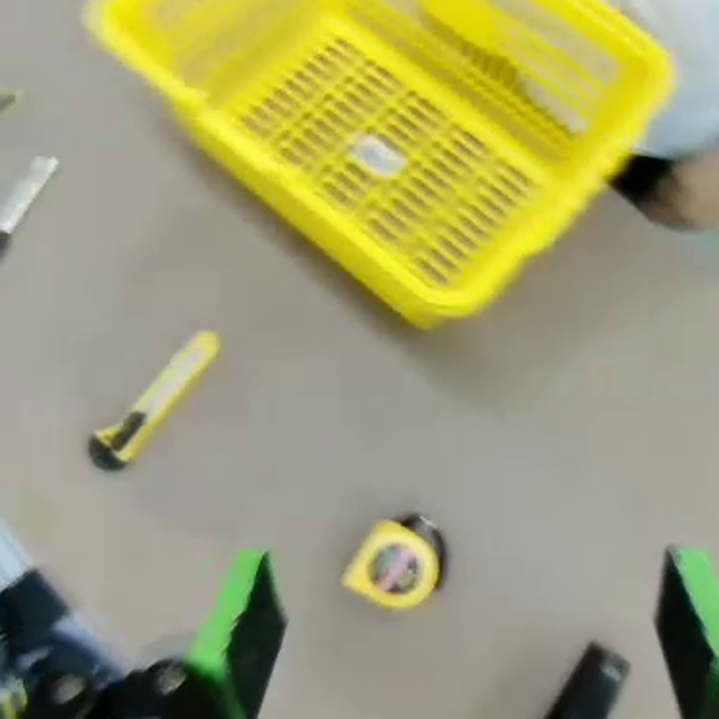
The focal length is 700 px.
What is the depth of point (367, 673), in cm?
49.9
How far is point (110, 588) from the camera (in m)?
0.491
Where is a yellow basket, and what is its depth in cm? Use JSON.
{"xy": [376, 103], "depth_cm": 61.4}
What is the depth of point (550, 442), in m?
0.561
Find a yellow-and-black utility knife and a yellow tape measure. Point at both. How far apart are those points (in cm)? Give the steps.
Yellow-and-black utility knife: at (153, 398), depth ≈ 52.4 cm
Yellow tape measure: at (394, 561), depth ≈ 50.4 cm
Difference in the image plane ≈ 23.0 cm
Depth difference = 52.4 − 50.4 = 2.0 cm
Straight-line distance = √(difference in the image plane² + depth difference²) = √(23.0² + 2.0²) = 23.1 cm
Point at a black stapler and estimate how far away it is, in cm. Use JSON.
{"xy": [575, 714], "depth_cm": 47.1}
